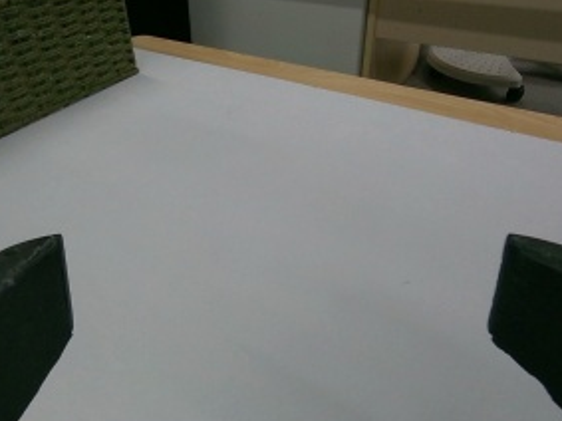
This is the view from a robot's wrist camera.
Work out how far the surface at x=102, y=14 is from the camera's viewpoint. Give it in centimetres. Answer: 46.4 cm
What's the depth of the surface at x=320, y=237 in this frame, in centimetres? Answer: 29.6 cm
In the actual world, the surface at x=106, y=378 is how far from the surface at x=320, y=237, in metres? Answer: 0.159 m
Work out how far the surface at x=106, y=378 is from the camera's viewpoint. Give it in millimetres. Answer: 212 mm
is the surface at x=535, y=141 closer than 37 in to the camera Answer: Yes
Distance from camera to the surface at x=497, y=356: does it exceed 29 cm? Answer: No
